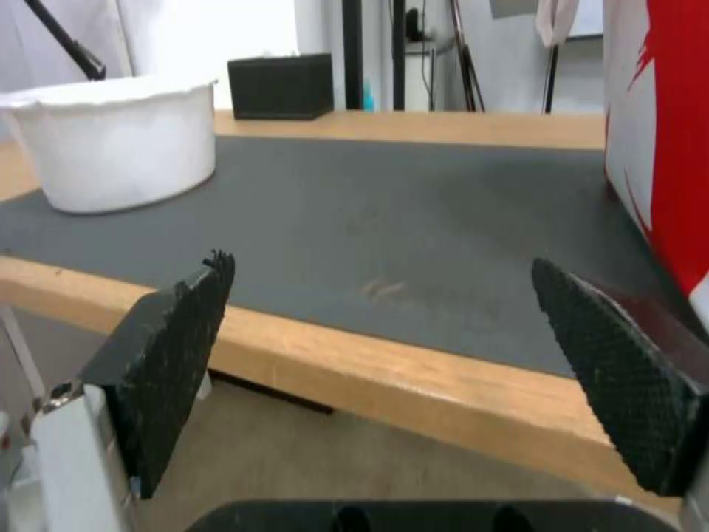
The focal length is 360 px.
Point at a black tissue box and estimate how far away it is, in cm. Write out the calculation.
Pixel: (272, 87)
Opposite edges: (231, 92), (332, 85)
Size in the image = sqrt((332 - 231)^2 + (92 - 85)^2) = 101 px
True size ≈ 22.5 cm
Distance from the camera = focal length * true size / size in the image = 360 * 22.5 / 101 = 80.2 cm
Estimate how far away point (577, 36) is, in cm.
229.3
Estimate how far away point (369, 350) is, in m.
0.22
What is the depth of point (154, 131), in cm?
37.9
